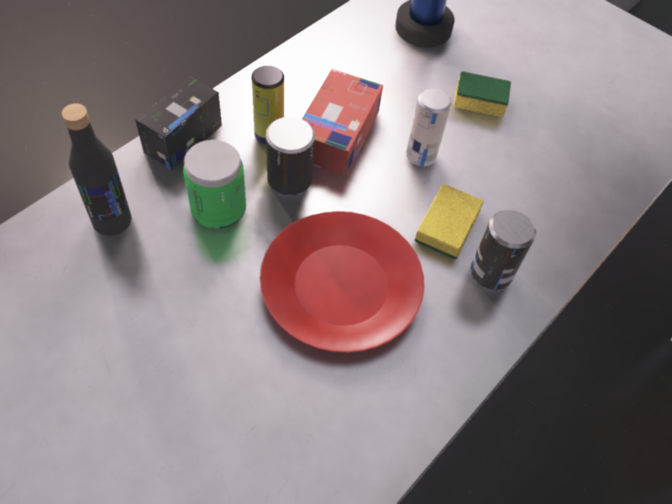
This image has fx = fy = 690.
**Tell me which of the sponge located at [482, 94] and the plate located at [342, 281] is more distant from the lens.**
Measured from the camera, the farther of the sponge located at [482, 94] and the plate located at [342, 281] is the sponge.

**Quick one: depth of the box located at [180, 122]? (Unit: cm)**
The camera is separated from the box located at [180, 122] by 107.6 centimeters.

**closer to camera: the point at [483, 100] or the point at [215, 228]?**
Between the point at [483, 100] and the point at [215, 228], the lens is nearest to the point at [215, 228].

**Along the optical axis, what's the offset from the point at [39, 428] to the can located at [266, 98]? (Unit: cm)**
From the viewpoint, the can located at [266, 98] is farther than the point at [39, 428] by approximately 19.9 centimeters.

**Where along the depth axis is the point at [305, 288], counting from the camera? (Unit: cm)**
The estimated depth of the point at [305, 288] from the camera is 101.1 centimeters.

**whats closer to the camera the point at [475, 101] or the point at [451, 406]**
Of the point at [475, 101] and the point at [451, 406], the lower depth value goes to the point at [451, 406].

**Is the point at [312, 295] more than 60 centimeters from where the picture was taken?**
yes

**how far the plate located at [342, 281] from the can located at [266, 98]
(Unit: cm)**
The distance of the plate located at [342, 281] from the can located at [266, 98] is about 31.3 centimeters.

